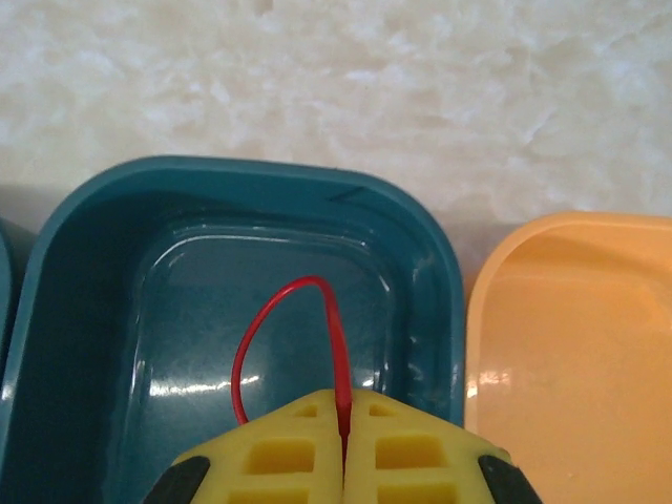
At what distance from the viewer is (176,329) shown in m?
0.211

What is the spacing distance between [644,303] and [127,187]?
0.269 metres

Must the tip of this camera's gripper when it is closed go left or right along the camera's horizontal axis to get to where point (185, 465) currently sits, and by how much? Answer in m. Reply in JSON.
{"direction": "left", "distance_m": 0.023}

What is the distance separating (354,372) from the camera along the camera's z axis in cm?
21.2

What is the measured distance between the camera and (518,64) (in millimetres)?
251

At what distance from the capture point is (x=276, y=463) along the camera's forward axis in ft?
0.237

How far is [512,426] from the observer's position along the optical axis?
21.4 cm

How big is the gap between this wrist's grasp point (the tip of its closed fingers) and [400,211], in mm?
95

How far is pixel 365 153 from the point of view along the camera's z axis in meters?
0.236

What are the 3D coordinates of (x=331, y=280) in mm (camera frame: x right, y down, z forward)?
(-3, 13, 219)

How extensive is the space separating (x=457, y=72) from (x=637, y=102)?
0.115 metres

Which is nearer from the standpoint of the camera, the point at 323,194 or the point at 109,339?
the point at 323,194

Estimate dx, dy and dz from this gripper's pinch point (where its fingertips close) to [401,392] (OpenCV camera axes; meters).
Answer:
(0.031, 0.031, 0.109)

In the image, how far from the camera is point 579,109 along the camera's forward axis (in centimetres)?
24.9

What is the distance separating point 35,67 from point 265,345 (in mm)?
203

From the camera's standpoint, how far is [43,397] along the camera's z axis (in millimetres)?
156

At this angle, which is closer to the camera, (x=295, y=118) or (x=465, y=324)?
(x=465, y=324)

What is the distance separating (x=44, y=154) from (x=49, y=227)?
0.098 metres

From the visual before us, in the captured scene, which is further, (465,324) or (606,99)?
(606,99)

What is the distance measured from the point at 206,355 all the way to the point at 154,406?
1.38 inches

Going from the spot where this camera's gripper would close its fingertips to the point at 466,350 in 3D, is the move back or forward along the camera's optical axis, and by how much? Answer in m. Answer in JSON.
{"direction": "forward", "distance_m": 0.064}

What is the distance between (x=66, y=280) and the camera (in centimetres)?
16.4

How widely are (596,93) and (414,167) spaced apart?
127 mm

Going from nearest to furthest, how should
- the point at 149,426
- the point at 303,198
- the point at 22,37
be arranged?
the point at 303,198, the point at 149,426, the point at 22,37

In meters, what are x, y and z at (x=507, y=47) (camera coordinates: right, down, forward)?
(0.106, -0.129, 0.252)

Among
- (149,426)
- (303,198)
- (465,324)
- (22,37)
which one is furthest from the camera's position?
(22,37)

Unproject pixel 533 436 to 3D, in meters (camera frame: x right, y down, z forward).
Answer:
(0.103, 0.094, 0.214)
